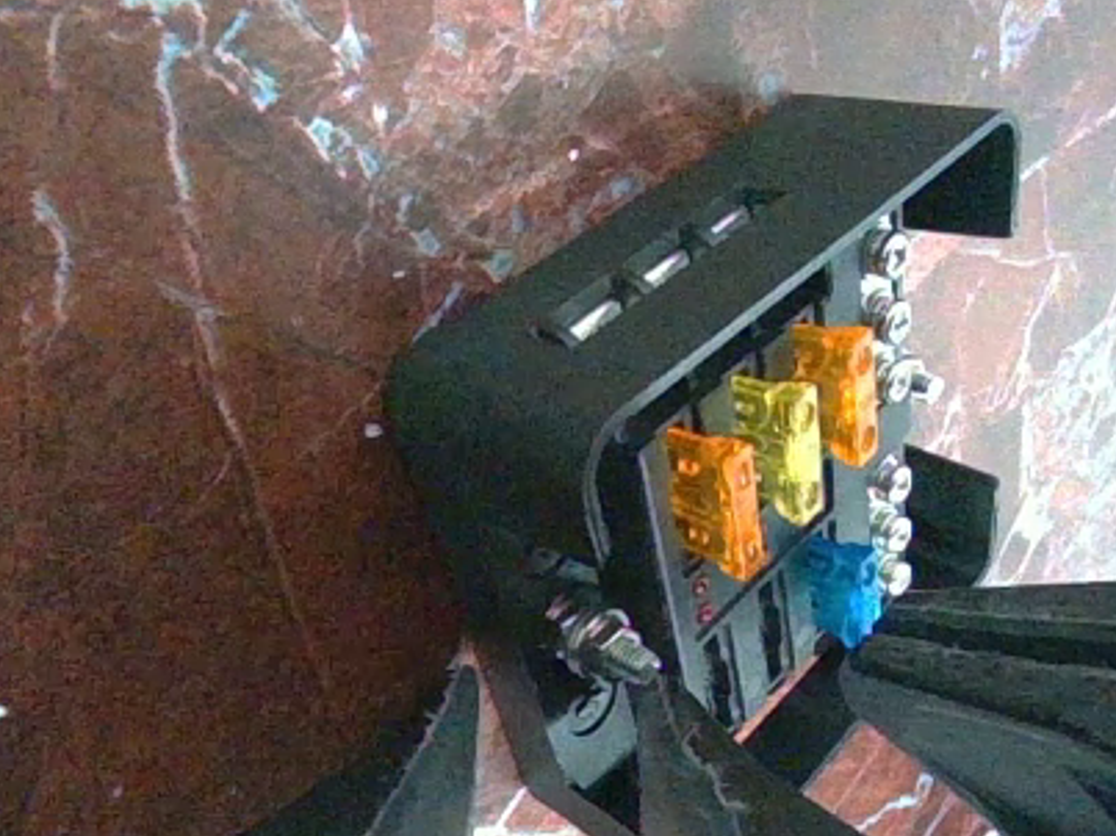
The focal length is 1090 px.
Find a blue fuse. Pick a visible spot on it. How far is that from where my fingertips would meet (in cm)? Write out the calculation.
Where the fingertips would meet: pixel (515, 682), depth ≈ 15.0 cm
Blue fuse: pixel (843, 568), depth ≈ 15.3 cm
Ahead = object depth - fingertip depth = 15.3 - 15.0 = 0.3 cm
Right of the fingertips ≈ 4.6 cm
Down from the fingertips ≈ -1.5 cm
Total distance = √(ahead² + right² + down²) = √(0.3² + 4.6² + (-1.5)²) = 4.8 cm
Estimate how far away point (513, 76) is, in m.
0.121
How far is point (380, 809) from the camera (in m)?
0.094
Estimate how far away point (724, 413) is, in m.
0.129
